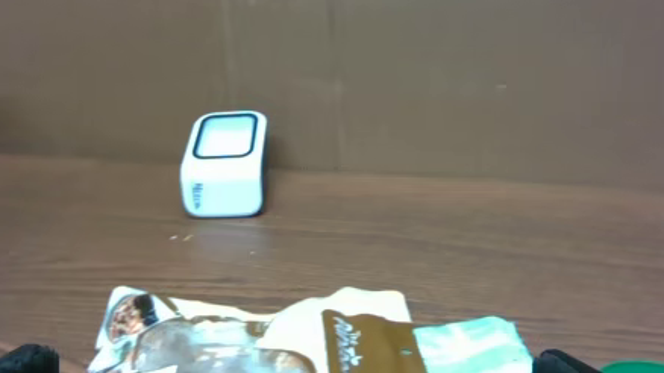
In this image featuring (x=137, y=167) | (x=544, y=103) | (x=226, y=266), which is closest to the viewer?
(x=226, y=266)

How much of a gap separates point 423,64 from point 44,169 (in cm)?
57.8

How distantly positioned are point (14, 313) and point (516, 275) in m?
0.435

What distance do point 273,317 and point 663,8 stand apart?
466 mm

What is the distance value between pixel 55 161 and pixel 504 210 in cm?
66.2

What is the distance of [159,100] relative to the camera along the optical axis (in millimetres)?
686

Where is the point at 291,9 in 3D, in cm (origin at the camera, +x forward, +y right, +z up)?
(58.4, -4.8, 20.9)

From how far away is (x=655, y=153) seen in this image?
54.9 cm

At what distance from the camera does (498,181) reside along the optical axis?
0.608 metres

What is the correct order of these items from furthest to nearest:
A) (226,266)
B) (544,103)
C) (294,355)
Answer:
(544,103), (226,266), (294,355)

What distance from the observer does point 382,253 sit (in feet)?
1.554

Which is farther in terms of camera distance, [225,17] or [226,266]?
[225,17]

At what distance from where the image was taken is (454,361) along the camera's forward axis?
12.18 inches

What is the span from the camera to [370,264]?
45.5 cm

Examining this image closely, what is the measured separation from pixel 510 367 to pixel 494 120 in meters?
0.346

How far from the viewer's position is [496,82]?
56.0 cm

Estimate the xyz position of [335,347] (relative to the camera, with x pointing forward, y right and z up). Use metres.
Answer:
(0.311, 0.002, -0.102)

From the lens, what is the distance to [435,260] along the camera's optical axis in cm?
46.0

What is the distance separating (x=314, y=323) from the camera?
33.4 cm

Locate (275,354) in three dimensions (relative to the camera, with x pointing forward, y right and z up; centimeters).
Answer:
(32.0, -3.8, -11.0)

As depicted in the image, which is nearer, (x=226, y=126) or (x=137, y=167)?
(x=226, y=126)

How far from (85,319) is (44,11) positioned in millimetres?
504

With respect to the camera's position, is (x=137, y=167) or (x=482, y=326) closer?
(x=482, y=326)
